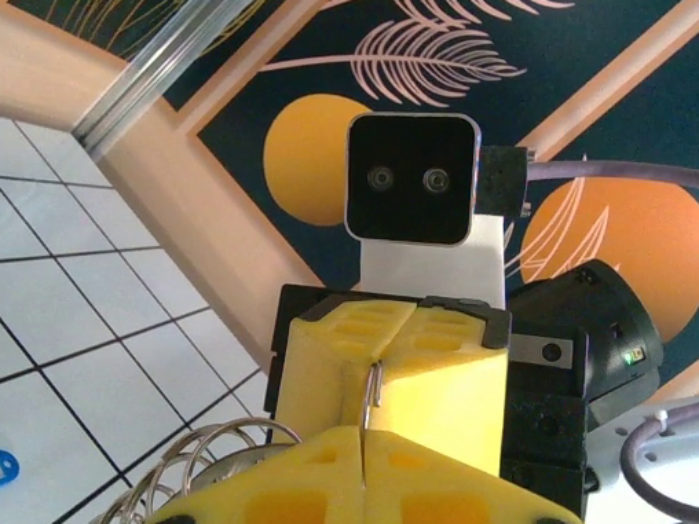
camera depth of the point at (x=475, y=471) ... 7.6 cm
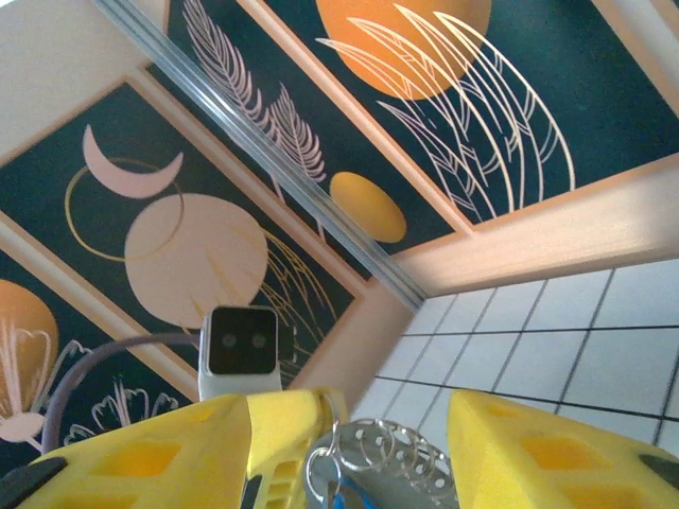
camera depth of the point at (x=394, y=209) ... 76.4 cm
